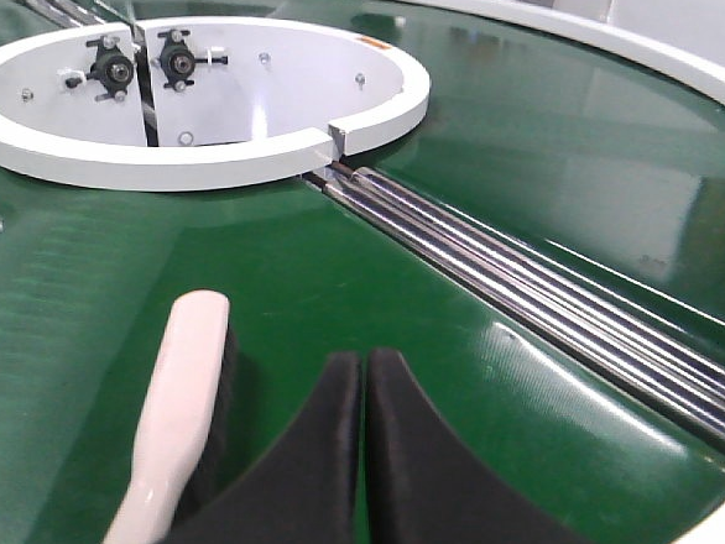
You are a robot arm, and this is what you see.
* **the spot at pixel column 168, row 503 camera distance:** 0.279m.
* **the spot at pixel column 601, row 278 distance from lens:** 0.563m.
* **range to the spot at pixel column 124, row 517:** 0.267m.
